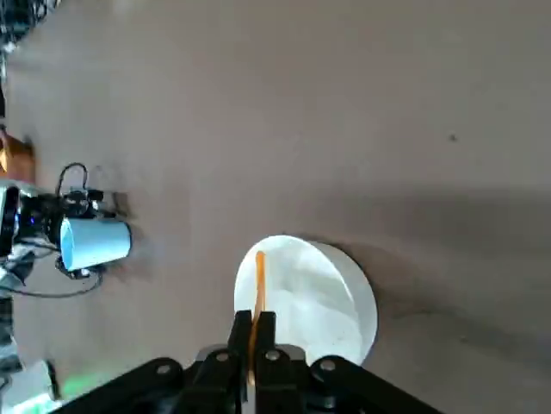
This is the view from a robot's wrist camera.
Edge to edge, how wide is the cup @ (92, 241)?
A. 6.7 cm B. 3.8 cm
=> A
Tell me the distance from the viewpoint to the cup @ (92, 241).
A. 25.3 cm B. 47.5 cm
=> B
